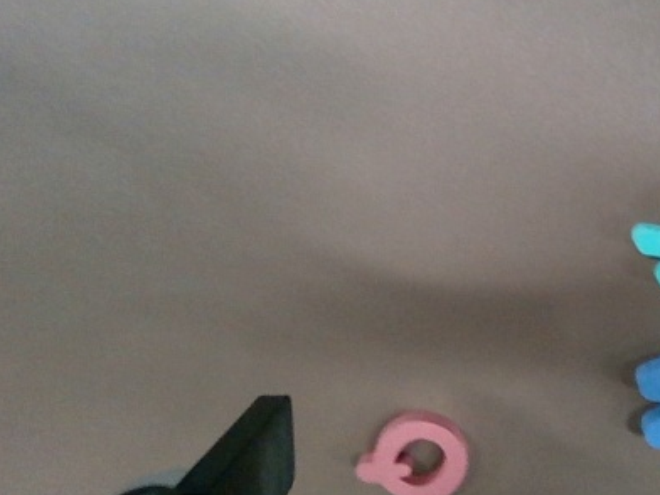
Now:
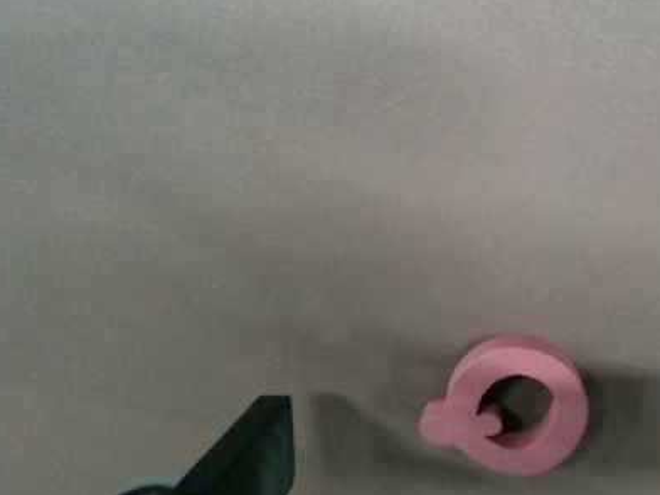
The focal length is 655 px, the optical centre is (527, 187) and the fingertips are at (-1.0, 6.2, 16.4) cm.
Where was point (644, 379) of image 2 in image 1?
[504, 442]
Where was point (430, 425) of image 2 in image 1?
[362, 469]
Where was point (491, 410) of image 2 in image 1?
[404, 460]
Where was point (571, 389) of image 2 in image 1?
[457, 448]
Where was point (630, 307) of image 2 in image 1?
[495, 396]
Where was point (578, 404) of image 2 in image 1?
[461, 458]
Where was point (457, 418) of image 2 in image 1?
[381, 465]
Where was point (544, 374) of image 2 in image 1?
[439, 438]
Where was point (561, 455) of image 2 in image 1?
[450, 490]
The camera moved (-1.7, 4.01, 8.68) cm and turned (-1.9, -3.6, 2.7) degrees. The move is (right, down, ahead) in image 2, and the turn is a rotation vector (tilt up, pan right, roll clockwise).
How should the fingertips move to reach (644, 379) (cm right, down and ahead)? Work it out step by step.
Match in image 1: (504, 442)
Lens distortion: small
Corrected for the turn = (504, 442) rotated by (1.9, 3.6, -2.7) degrees = (557, 417)
Parallax in x = 557 − 644 = -87 px
Pixels from centre = 557 − 527 = 30 px
Depth = (focal length × move right − pixels from centre × move ahead) / parallax = (655 × (-1.7) − 30 × 8.68) / (-87) = (-1113.5 − 260.4) / (-87) = -1373.9 / (-87) = 15.8 cm
Right of the camera = (x − centre x) × depth / focal length = (644 − 527) × 15.8 / 655 = 2.8 cm
Down from the camera = (y − centre y) × depth / focal length = (379 − 187) × 15.8 / 655 = 4.6 cm
Offset = (right, down, depth) − fingertips = (2.8, 4.6, 15.8) − (-1.0, 6.2, 16.4) = (3.8, -1.6, -0.6) cm
Between the fingers? maybe
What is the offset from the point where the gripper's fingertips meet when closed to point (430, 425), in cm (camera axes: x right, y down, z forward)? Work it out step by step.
Match in image 1: (362, 469)
Lens distortion: small, but there's too little parallax to triangulate reliably
Estimated depth ≈ 14.9 cm
Right of the camera = (x − centre x) × depth / focal length = (430 − 527) × 14.9 / 655 = -2.2 cm
Down from the camera = (y − centre y) × depth / focal length = (425 − 187) × 14.9 / 655 = 5.4 cm
Offset = (right, down, depth) − fingertips = (-2.2, 5.4, 14.9) − (-1.0, 6.2, 16.4) = (-1.2, -0.8, -1.5) cm
Between the fingers? yes
